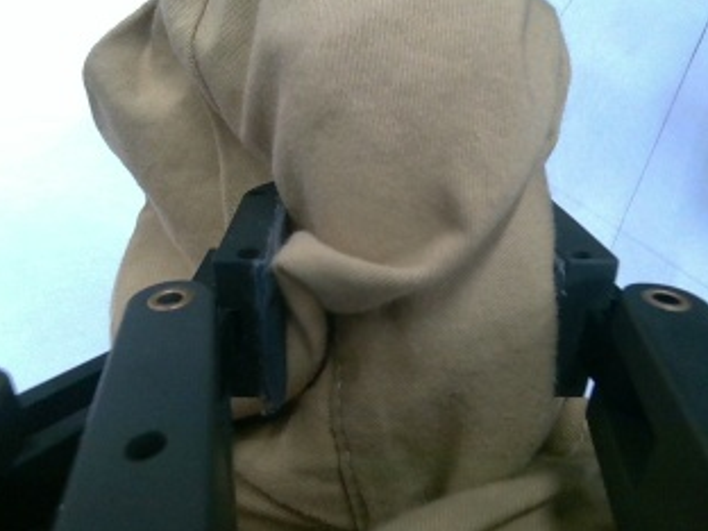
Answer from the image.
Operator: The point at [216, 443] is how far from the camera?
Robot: 55 mm.
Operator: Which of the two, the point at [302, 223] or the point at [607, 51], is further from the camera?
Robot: The point at [607, 51].
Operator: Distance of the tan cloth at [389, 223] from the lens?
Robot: 83 mm.
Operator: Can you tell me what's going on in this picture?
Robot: A bunched-up piece of tan fabric with visible seams sits between the two black jaws of a gripper, against a pale bluish-white background.
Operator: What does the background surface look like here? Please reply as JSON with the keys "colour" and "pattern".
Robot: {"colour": "pale bluish white", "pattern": "mostly plain with a few thin lines"}
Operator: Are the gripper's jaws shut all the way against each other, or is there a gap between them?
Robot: There is a gap between them
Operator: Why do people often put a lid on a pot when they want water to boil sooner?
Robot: The lid traps heat and steam, so the water warms up faster.
